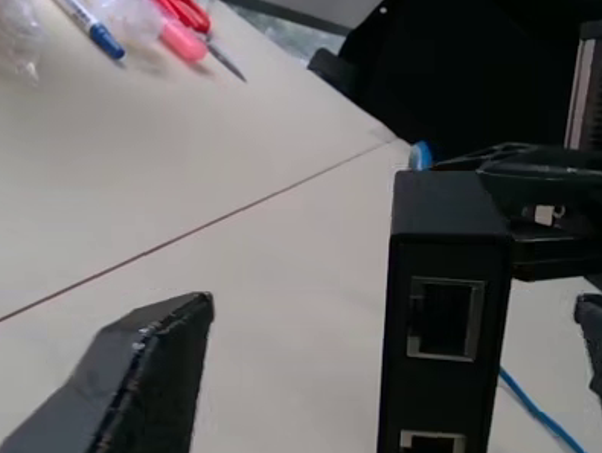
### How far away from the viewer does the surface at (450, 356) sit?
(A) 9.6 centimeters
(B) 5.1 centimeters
A

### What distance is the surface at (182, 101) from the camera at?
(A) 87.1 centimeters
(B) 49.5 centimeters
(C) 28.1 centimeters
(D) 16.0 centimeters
B

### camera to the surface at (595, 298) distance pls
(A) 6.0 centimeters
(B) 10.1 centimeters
B

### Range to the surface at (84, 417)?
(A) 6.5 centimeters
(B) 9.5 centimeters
A

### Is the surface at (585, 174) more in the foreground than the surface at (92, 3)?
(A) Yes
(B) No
A

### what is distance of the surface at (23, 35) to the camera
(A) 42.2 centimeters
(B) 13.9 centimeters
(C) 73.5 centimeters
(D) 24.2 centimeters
A

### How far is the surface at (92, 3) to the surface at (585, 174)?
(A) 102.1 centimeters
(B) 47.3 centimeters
B

